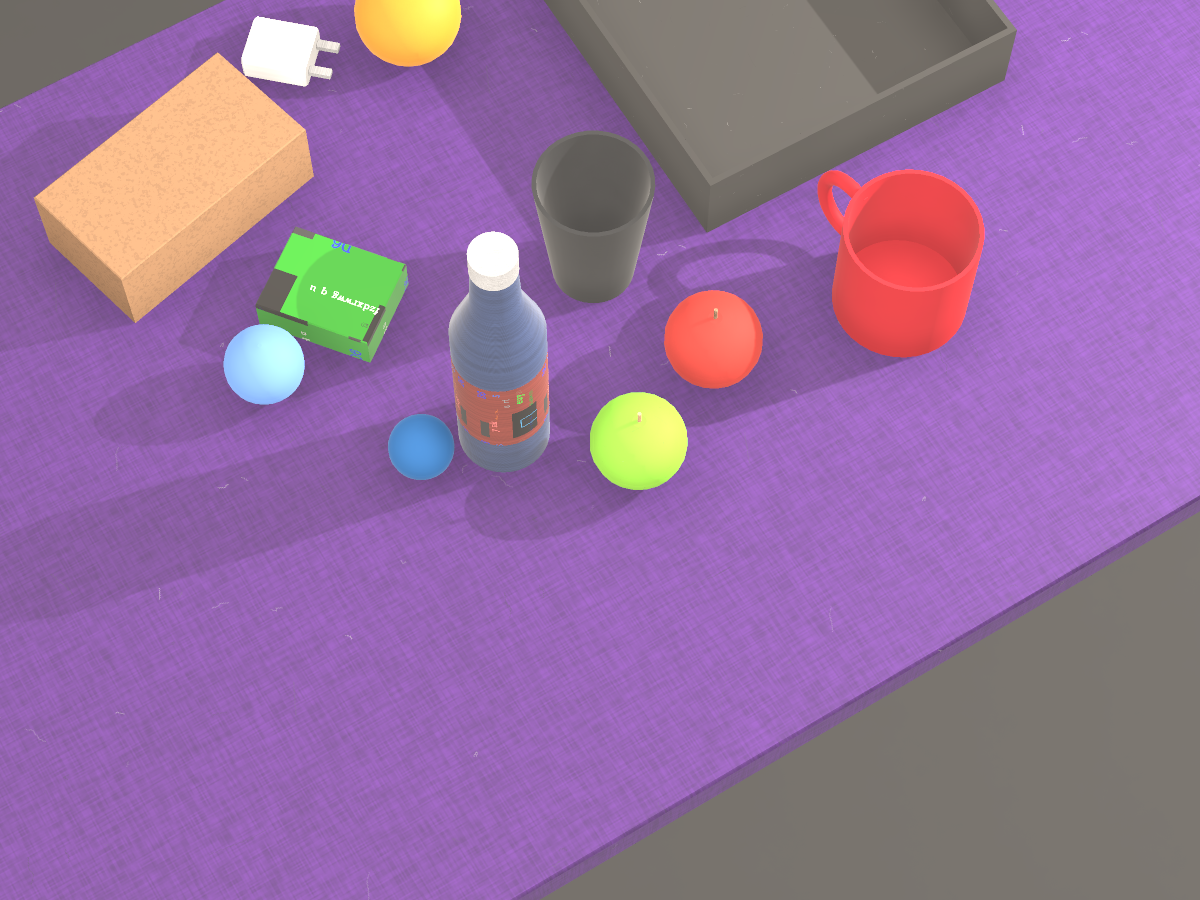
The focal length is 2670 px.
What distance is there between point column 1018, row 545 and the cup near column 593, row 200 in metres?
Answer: 0.36
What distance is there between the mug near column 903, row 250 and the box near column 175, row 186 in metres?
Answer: 0.49
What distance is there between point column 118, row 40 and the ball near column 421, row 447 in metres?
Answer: 1.31
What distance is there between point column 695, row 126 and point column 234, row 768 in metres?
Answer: 0.55
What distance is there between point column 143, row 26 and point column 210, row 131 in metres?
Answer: 1.14
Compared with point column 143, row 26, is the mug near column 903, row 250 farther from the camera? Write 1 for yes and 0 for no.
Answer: 0
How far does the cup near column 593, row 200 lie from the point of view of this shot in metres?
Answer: 1.78
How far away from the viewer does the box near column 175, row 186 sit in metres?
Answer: 1.76
